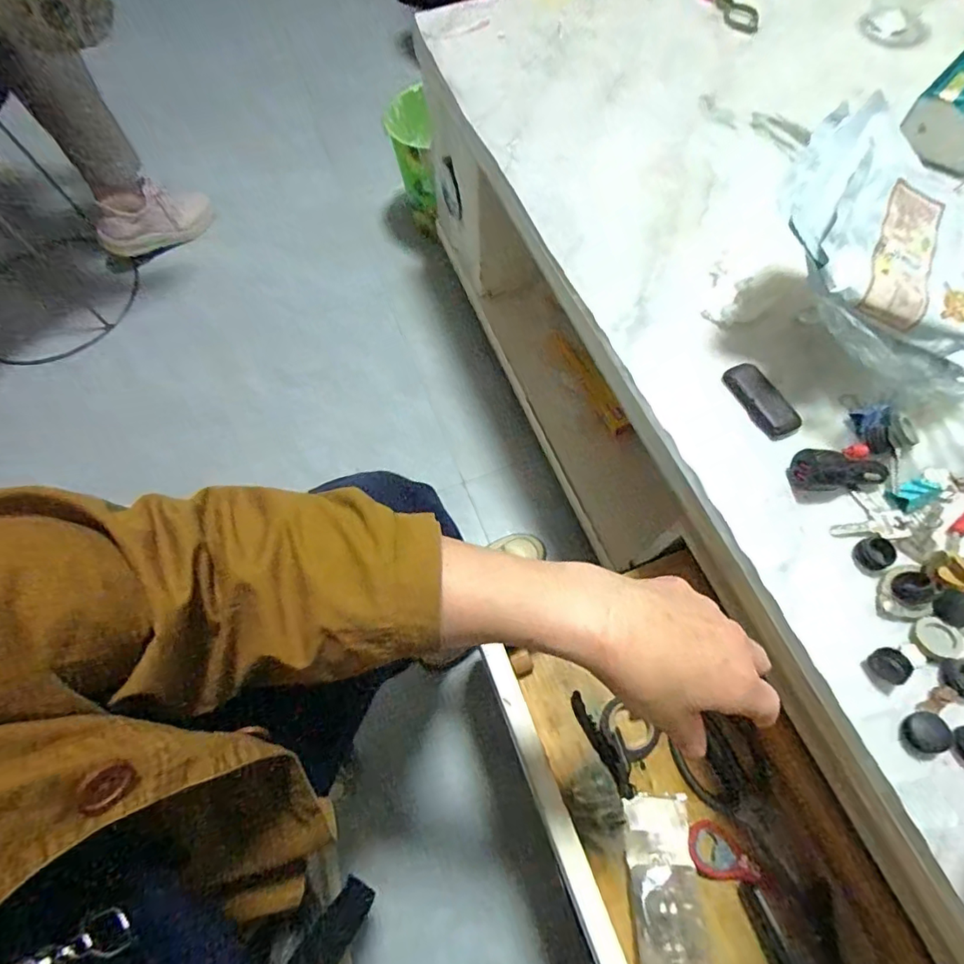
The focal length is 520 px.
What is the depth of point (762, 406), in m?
0.451
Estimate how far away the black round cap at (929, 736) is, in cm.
34.6
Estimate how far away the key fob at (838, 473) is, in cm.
41.8
